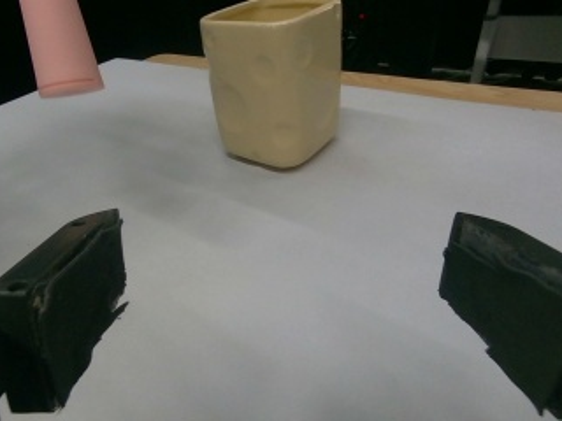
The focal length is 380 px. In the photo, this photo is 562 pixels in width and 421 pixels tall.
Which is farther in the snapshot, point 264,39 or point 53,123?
point 53,123

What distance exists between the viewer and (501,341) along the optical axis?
81mm

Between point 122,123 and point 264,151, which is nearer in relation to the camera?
point 264,151

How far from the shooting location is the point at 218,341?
0.616 feet

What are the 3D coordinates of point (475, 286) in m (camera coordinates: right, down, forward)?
(0.042, 0.017, 0.087)

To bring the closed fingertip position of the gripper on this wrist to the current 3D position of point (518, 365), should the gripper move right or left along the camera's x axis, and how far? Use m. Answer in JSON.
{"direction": "right", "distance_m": 0.048}

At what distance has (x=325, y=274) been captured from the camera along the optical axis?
8.59 inches

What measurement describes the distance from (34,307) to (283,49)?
222mm

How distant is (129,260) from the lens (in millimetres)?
237

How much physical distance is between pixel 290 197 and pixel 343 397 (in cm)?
14.5

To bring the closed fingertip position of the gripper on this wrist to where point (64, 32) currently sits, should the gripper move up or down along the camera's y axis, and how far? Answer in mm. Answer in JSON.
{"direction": "up", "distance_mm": 96}

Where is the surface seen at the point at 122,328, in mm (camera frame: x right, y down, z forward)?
(-85, 64, 196)

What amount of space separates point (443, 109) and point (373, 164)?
115 mm

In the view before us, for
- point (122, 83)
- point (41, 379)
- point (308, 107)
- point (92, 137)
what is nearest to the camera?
point (41, 379)

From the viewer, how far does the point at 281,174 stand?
0.990 feet

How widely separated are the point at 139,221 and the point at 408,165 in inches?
8.05

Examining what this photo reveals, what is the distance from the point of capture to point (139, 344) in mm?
188

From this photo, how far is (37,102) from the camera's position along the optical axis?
48.3 cm

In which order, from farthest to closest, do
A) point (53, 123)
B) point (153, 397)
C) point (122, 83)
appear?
point (122, 83) > point (53, 123) > point (153, 397)

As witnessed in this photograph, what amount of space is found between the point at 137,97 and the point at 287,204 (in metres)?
0.301

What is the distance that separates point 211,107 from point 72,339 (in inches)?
14.93

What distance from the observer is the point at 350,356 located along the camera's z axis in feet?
0.585

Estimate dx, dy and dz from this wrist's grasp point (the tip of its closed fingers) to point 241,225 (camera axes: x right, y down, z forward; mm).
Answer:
(-25, 2, 144)

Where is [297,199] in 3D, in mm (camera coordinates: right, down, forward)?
(11, -8, 276)

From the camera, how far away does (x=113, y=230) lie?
0.083 metres

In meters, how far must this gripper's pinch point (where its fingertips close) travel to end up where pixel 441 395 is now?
0.109

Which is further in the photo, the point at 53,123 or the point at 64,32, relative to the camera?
the point at 53,123
